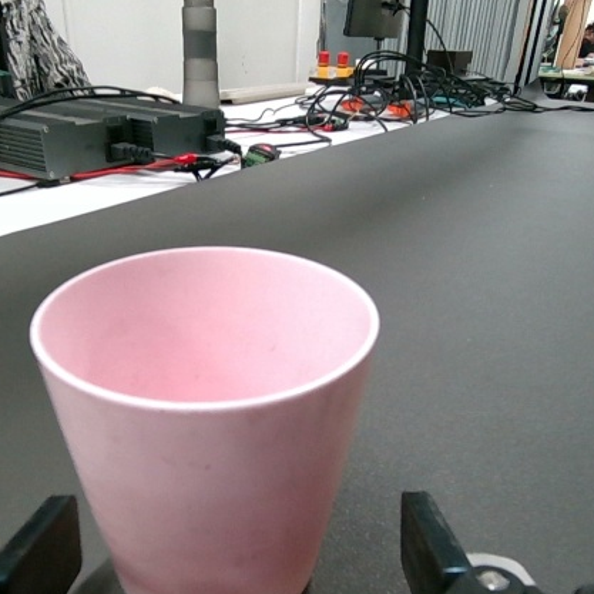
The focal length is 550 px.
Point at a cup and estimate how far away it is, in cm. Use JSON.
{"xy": [205, 369], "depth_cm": 16.1}
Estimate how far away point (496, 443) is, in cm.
21.1
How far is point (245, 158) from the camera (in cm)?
66.2
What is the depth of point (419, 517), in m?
0.13
